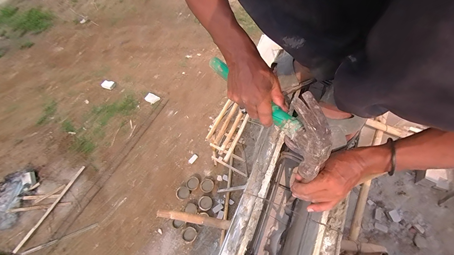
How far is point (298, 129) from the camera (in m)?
0.352
